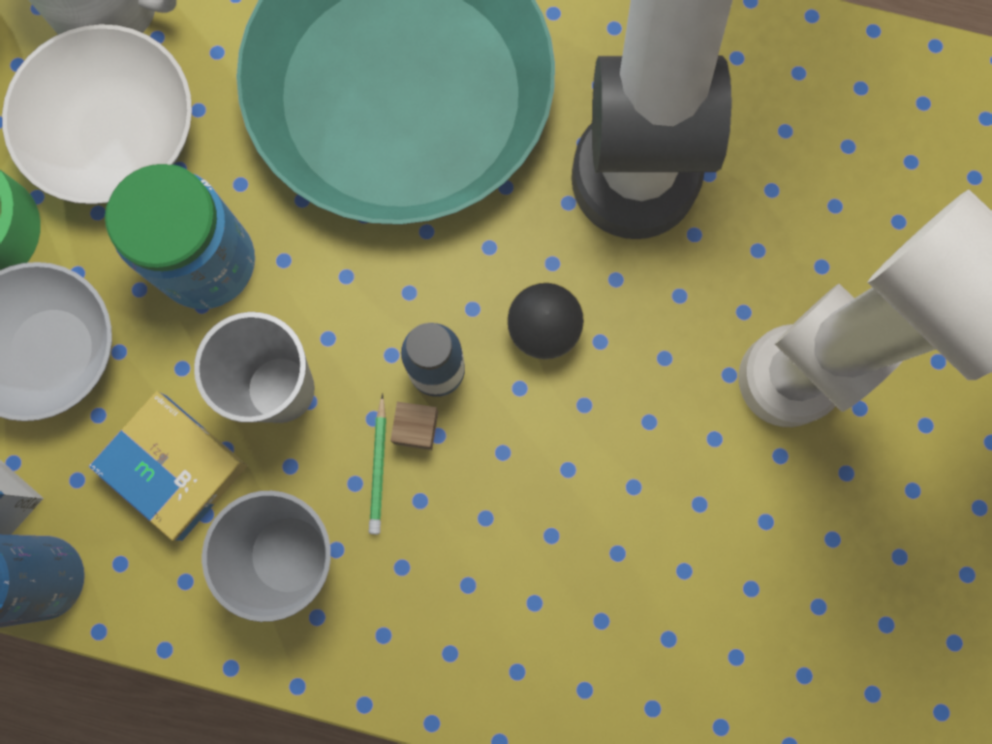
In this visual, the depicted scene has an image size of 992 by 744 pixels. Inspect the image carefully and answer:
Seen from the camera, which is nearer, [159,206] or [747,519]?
[159,206]

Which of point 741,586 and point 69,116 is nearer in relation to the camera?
point 741,586

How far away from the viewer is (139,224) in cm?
69.9

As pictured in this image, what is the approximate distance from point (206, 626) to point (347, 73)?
1.437 feet

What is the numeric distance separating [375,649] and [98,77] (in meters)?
0.492

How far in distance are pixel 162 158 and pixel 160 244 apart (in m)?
0.152

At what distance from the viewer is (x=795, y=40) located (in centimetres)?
84.5

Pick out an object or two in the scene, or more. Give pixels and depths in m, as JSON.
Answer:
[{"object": "jar", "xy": [179, 235], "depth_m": 0.697}, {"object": "cup", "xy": [265, 556], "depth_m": 0.775}]

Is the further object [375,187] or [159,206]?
[375,187]

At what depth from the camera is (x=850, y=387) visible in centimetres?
64.9

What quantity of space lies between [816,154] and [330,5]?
40.3 cm

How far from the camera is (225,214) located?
0.724 meters

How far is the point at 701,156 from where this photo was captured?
683mm

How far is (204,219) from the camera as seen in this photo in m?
0.699

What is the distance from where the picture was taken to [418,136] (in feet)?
2.718

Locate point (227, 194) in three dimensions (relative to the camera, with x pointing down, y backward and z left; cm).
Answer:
(-13.9, -82.5, 21.0)

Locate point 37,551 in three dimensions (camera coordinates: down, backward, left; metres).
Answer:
(0.120, -0.707, 0.307)

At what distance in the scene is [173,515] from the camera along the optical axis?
0.757 metres
